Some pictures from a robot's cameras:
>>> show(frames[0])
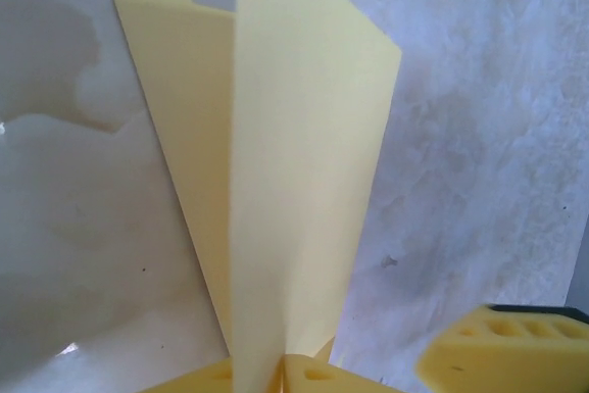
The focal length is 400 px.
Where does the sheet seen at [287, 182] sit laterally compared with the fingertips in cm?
0.4 right
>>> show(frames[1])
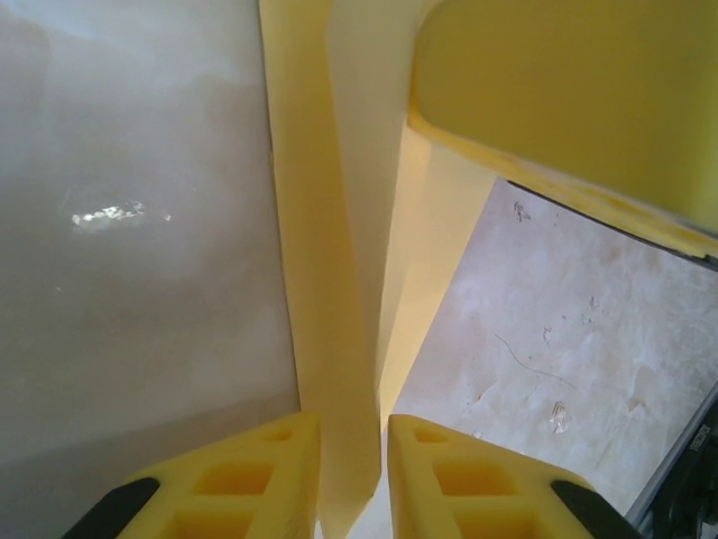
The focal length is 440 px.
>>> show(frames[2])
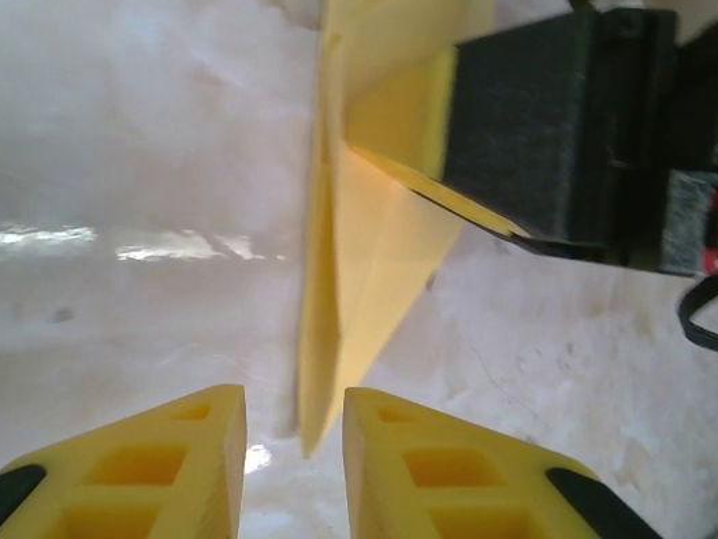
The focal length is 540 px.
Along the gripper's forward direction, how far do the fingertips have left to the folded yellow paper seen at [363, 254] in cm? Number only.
9.2
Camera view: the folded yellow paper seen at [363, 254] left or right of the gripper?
right
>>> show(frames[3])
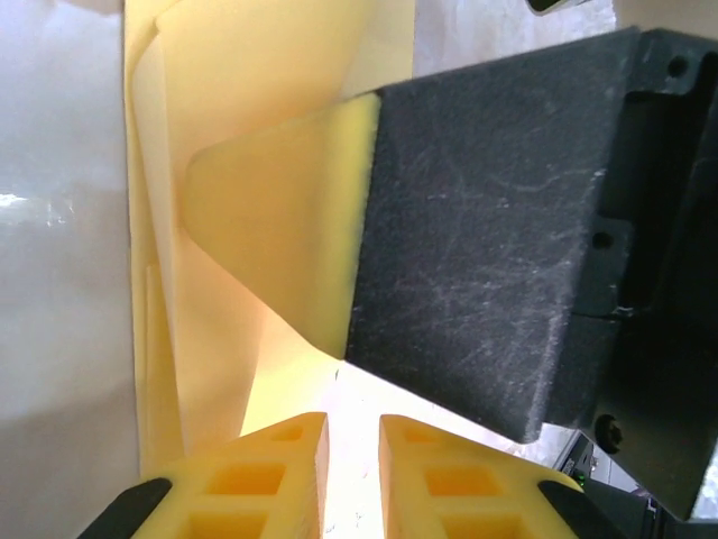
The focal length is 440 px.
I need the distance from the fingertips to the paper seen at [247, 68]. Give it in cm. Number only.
8.3
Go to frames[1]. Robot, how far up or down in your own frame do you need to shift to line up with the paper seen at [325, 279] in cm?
2.9 up
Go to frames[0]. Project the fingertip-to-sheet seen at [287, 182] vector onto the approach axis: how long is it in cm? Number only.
5.0
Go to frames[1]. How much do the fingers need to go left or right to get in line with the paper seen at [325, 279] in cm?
0.6 left
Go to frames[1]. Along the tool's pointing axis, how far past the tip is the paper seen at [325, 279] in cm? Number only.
1.6
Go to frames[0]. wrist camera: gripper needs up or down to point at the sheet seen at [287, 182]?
up
